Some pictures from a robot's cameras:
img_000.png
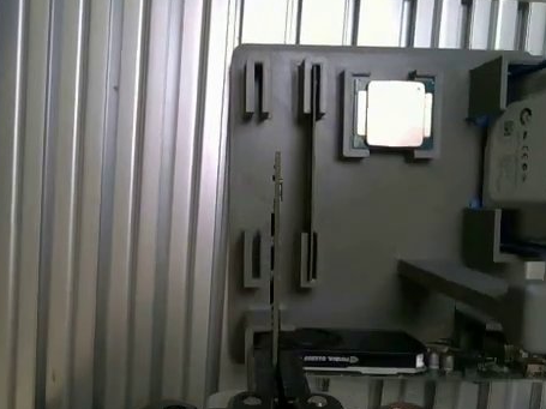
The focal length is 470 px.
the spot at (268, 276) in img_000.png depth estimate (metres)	0.317
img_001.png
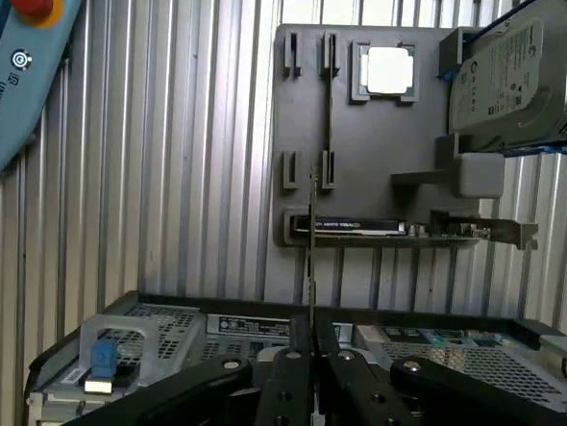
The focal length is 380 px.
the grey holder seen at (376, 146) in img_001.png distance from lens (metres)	0.373
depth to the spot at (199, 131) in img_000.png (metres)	0.323
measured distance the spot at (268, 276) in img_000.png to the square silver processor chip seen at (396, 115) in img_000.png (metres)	0.134
